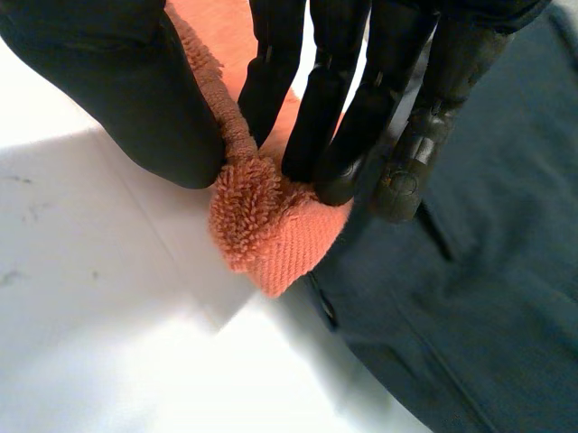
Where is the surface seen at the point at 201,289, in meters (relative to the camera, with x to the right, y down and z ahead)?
(-0.037, 0.033, 0.157)

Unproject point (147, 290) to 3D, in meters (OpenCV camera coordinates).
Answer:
(-0.055, 0.031, 0.142)

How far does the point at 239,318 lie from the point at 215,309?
1.3 centimetres

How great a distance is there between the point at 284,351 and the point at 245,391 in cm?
2.7

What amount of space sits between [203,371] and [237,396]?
0.064 feet

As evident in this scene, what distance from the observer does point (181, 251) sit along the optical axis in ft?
0.513

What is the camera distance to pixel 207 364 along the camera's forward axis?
149 millimetres

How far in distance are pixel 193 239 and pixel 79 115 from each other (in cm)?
6.9

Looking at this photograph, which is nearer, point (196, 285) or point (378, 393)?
point (196, 285)

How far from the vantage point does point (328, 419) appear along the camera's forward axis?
0.177 metres

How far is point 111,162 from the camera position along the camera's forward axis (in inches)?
5.80

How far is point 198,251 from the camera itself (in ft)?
0.529

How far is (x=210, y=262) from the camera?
6.44 inches

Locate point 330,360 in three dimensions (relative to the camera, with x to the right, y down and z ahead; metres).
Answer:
(0.024, 0.080, 0.193)

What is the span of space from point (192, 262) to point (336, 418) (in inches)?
4.31

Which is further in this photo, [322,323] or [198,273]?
[322,323]

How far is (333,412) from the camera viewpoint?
7.12 inches

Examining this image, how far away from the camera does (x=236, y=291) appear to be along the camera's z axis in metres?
0.167

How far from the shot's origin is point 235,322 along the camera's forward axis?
16.2cm
